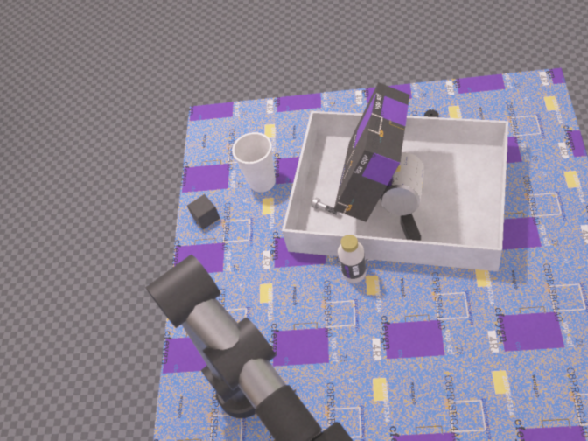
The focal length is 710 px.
(1) The bottle @ (352, 259) is how far from the camera? Give it in cm. No need to be exact.
Solution: 127
(2) How far is the point at (263, 143) from where the picture was taken? Give it in cm. No need to be exact.
Solution: 145
(3) What's the camera's distance to the cup @ (253, 151)? Give it in cm. No need to be exact.
Solution: 147
(4) I'd like to know the distance between the cup @ (253, 151) and the bottle @ (352, 259). Give it in cm. No need to be exact.
Solution: 34
(5) I need to know if the point at (550, 314) is closer than 96 centimetres to the camera. Answer yes or no.
Solution: no
(6) For the point at (474, 64) and the block @ (203, 211), which is farther from the camera?
Solution: point at (474, 64)
